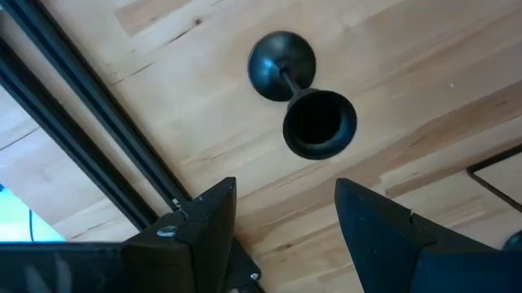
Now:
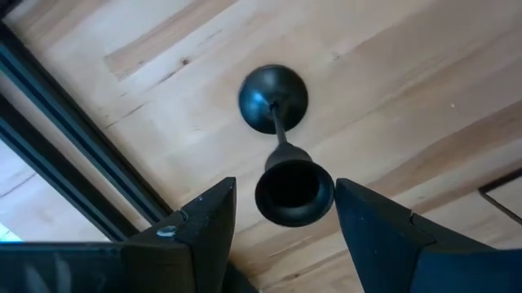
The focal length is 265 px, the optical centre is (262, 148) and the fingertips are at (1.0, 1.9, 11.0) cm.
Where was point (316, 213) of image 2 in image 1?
[335, 151]
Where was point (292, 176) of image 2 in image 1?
[315, 111]
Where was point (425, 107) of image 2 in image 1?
[426, 85]
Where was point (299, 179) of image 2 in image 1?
[323, 114]
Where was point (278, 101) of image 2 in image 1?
[289, 66]
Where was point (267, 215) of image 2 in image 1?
[294, 148]
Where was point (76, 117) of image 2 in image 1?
[83, 71]
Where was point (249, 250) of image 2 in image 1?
[245, 218]
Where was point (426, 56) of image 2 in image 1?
[432, 34]
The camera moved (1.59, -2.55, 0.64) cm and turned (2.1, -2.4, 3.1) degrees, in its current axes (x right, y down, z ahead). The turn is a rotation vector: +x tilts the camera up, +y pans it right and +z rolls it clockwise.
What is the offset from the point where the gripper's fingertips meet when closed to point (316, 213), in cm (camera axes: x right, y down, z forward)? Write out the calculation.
Match in image 1: (335, 151)
Lens distortion: small
Without the rotation = (335, 151) rotated by (-2.1, 2.4, -3.1) degrees = (347, 157)
Disparity in y = 157 − 213 = -56 px
Pixels from centre = 157 − 148 = 9 px
Depth = (focal length × move down − pixels from centre × move ahead) ÷ disparity = (265 × (-2.55) − 9 × 0.64) ÷ (-56) = (-675.75 − 5.76) ÷ (-56) = -681.51 ÷ (-56) = 12.2 cm
Right of the camera = (x − centre x) × depth ÷ focal length = (316 − 262) × 12.2 ÷ 265 = 2.5 cm
Down from the camera = (y − centre y) × depth ÷ focal length = (213 − 148) × 12.2 ÷ 265 = 3.0 cm
From the fingertips = (right, down, depth) − fingertips = (2.5, 3.0, 12.2) − (1.0, 1.9, 11.0) = (1.5, 1.1, 1.2) cm
Is that point where the fingertips would close? maybe
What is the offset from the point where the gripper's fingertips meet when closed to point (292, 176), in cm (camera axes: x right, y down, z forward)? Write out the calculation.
Match in image 1: (315, 111)
Lens distortion: small
Without the rotation = (315, 111) rotated by (-2.1, 2.4, -3.1) degrees = (325, 117)
Disparity in y = 117 − 176 = -59 px
Pixels from centre = 117 − 148 = -31 px
Depth = (focal length × move down − pixels from centre × move ahead) ÷ disparity = (265 × (-2.55) − (-31) × 0.64) ÷ (-59) = (-675.75 − (-19.84)) ÷ (-59) = -655.91 ÷ (-59) = 11.1 cm
Right of the camera = (x − centre x) × depth ÷ focal length = (292 − 262) × 11.1 ÷ 265 = 1.3 cm
Down from the camera = (y − centre y) × depth ÷ focal length = (176 − 148) × 11.1 ÷ 265 = 1.2 cm
From the fingertips = (right, down, depth) − fingertips = (1.3, 1.2, 11.1) − (1.0, 1.9, 11.0) = (0.3, -0.7, 0.1) cm
Is that point where the fingertips would close? yes
